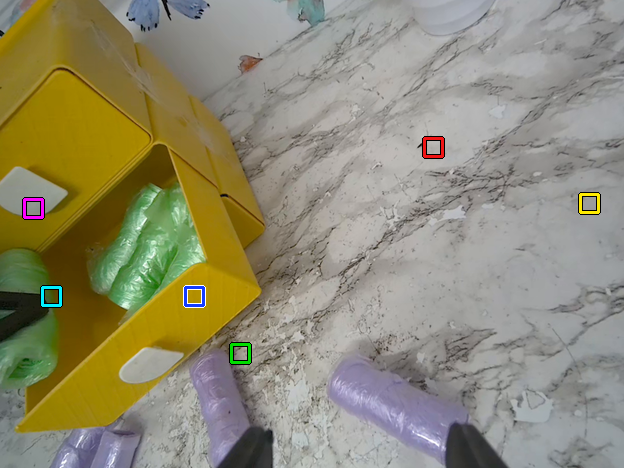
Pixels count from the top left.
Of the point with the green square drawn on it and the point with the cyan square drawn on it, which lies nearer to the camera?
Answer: The point with the cyan square drawn on it
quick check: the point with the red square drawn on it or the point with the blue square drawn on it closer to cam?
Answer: The point with the blue square drawn on it
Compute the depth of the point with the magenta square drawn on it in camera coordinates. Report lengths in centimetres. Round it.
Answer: 30 cm
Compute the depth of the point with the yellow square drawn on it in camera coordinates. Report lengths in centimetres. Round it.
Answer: 25 cm
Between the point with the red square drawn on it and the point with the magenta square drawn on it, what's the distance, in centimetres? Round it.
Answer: 35 cm
